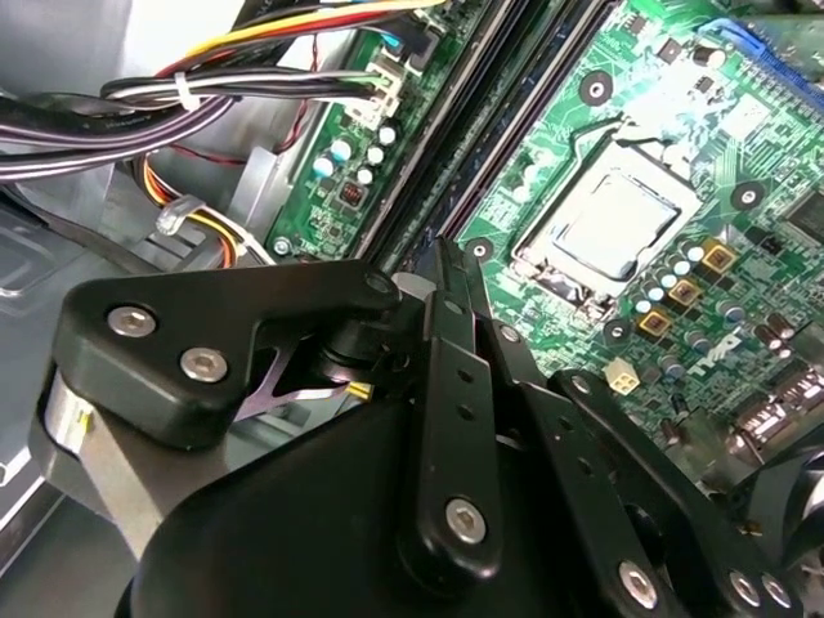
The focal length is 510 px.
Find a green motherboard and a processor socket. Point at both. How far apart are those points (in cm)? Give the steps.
Green motherboard: pixel (645, 237), depth ≈ 20.4 cm
Processor socket: pixel (622, 209), depth ≈ 19.9 cm
Offset across the image ≈ 1.6 cm
Depth offset = 20.4 − 19.9 = 0.5 cm
Total distance = √(offset across the image² + depth offset²) = √(1.6² + 0.5²) = 1.7 cm
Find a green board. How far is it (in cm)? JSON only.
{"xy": [742, 131], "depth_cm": 18.6}
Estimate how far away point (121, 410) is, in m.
0.07
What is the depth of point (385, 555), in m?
0.06
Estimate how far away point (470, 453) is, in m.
0.07
